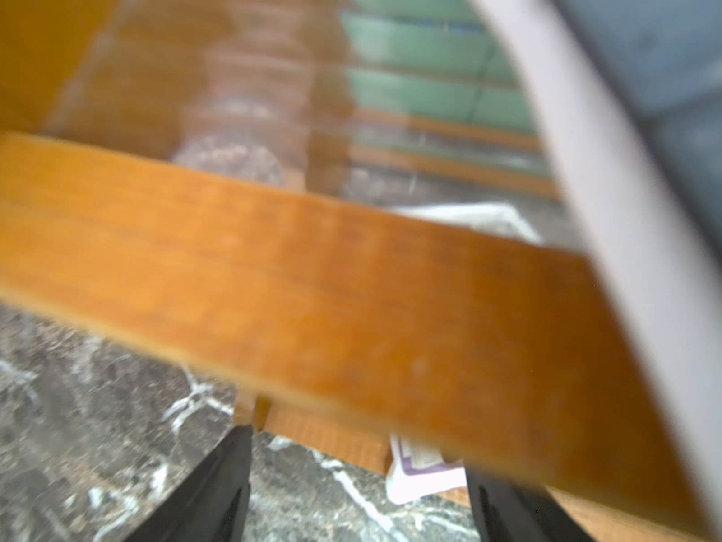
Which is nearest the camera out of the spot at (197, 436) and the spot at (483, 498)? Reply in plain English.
The spot at (483, 498) is the nearer one.
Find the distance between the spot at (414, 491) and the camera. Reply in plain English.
Roughly 5.4 inches.
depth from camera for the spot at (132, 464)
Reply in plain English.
Approximately 7.1 inches.
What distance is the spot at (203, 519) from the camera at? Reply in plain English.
Close to 2.7 inches.
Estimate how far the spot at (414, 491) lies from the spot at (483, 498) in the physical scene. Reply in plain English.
They're about 2.5 inches apart.
